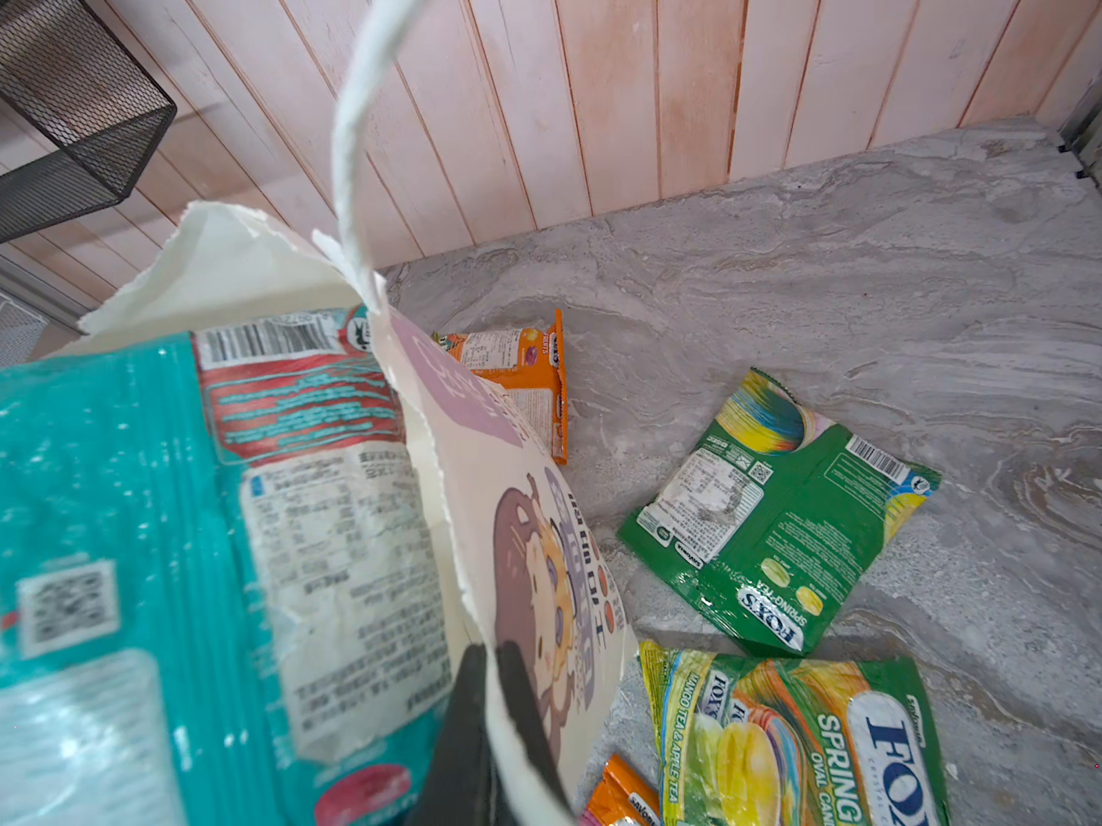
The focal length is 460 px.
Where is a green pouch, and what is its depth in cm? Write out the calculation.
Pixel: (785, 503)
Opposite edges: (699, 610), (842, 426)
Size in pixels = sqrt((842 - 699)^2 + (610 - 426)^2) = 233 px
Physical size ≈ 15.9 cm
Depth = focal length * physical size / size in pixels = 460 * 15.9 / 233 = 31.4 cm
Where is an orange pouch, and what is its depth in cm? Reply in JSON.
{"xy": [518, 359], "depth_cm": 43.7}
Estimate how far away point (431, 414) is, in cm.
10.3
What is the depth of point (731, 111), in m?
0.418
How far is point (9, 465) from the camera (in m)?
0.089
